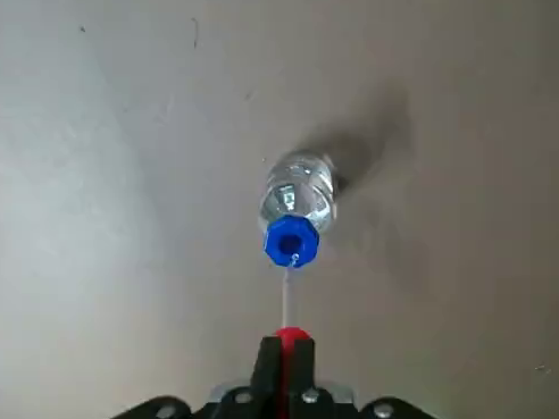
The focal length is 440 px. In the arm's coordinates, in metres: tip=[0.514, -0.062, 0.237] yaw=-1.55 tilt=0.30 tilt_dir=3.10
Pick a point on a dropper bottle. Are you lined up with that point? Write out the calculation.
Dropper bottle: at (298, 197)
Where the gripper would land: (308, 171)
Error right in the image ≈ -0.006 m
Error up in the image ≈ -0.008 m
Image right, in the arm's axes = (cos(yaw), sin(yaw)) = (cos(-1.55), sin(-1.55)) = (0.021, -1.000)
Image up, in the arm's axes = (-sin(yaw), cos(yaw)) = (1.000, 0.021)
Move = error right × image right + error up × image up = -0.006 × (0.021, -1.000) + (-0.008) × (1.000, 0.021) = (-0.008, 0.006) m
Target = tip + move = (0.514, -0.062) + (-0.008, 0.006) = (0.506, -0.056) m
Distance to move = √((-0.008)² + 0.006²) = 0.010 m
Lined up (within 0.02 m)? 0.010 < 0.02, so yes
